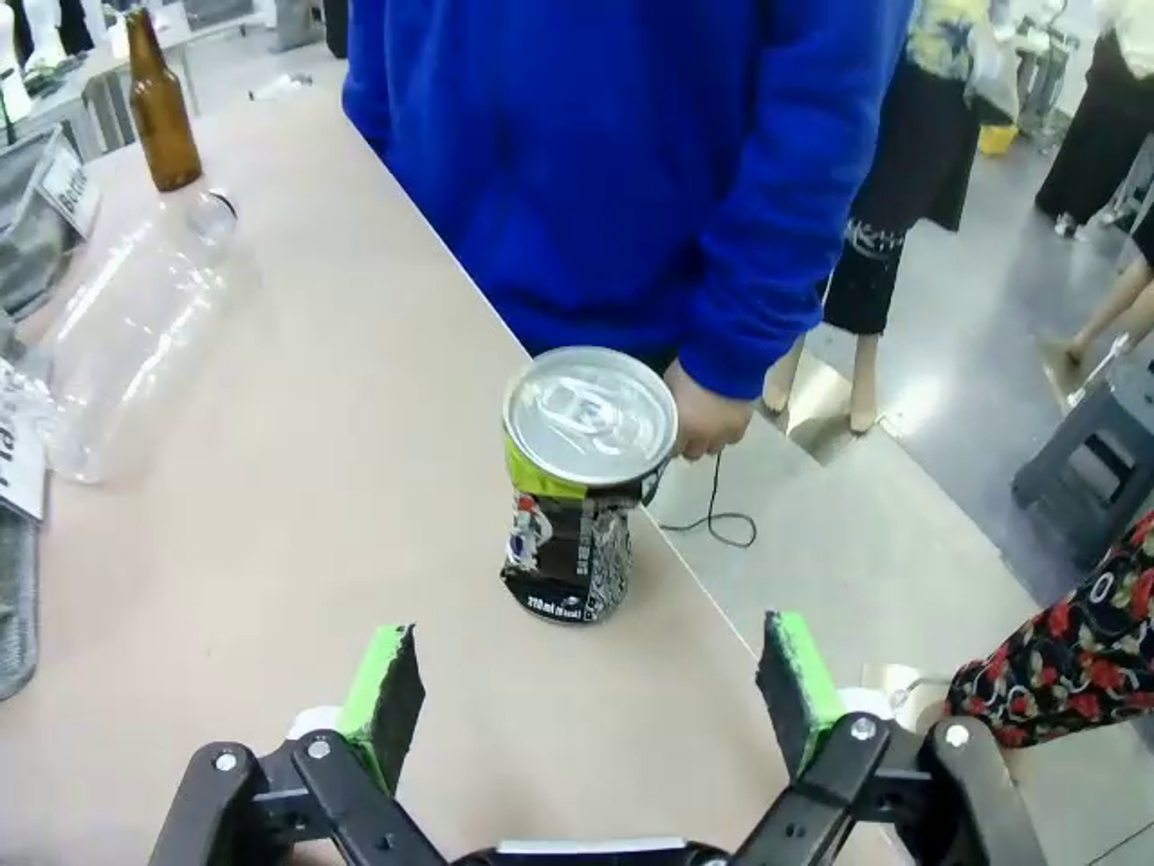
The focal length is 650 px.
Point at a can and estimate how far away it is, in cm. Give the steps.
Location: (590, 415)
Opposite edges: (512, 484), (654, 486)
Apparent span = √((654 - 512)² + (486 - 484)²) = 142 px
True span ≈ 4.2 cm
Depth = focal length · true span / apparent span = 650 · 4.2 / 142 = 19.2 cm
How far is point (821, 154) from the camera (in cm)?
36.7
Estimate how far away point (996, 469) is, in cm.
145.3
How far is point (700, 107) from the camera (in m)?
0.391
